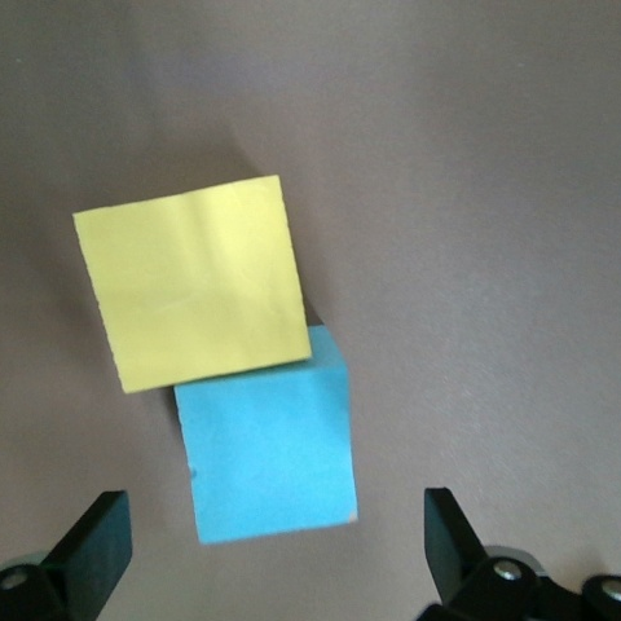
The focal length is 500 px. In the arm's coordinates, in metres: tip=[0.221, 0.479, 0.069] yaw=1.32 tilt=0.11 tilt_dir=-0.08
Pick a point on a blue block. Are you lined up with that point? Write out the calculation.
Blue block: pixel (265, 432)
Going straight down, the gripper lands at: (279, 471)
Error right in the picture ≈ -0.005 m
Error up in the picture ≈ 0.014 m
Picture right, in the arm's axes = (cos(yaw), sin(yaw)) = (cos(1.32), sin(1.32)) = (0.248, 0.969)
Picture up, in the arm's axes = (-sin(yaw), cos(yaw)) = (-0.969, 0.248)
Move = error right · picture right + error up · picture up = -0.005 · (0.248, 0.969) + 0.014 · (-0.969, 0.248) = (-0.015, -0.001) m
New position = tip + move = (0.221, 0.479) + (-0.015, -0.001) = (0.206, 0.478) m
Distance to move = √((-0.015)² + (-0.001)²) = 0.015 m
Lined up (within 0.02 m)? 0.015 < 0.02, so yes
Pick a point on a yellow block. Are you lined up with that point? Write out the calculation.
Yellow block: pixel (194, 277)
Going straight down, the gripper lands at: (279, 471)
Error right in the picture ≈ -0.024 m
Error up in the picture ≈ 0.070 m
Picture right, in the arm's axes = (cos(yaw), sin(yaw)) = (cos(1.32), sin(1.32)) = (0.248, 0.969)
Picture up, in the arm's axes = (-sin(yaw), cos(yaw)) = (-0.969, 0.248)
Move = error right · picture right + error up · picture up = -0.024 · (0.248, 0.969) + 0.070 · (-0.969, 0.248) = (-0.074, -0.006) m
New position = tip + move = (0.221, 0.479) + (-0.074, -0.006) = (0.147, 0.473) m
Distance to move = √((-0.074)² + (-0.006)²) = 0.074 m
Lined up (within 0.02 m)? 0.074 ≥ 0.02, so no
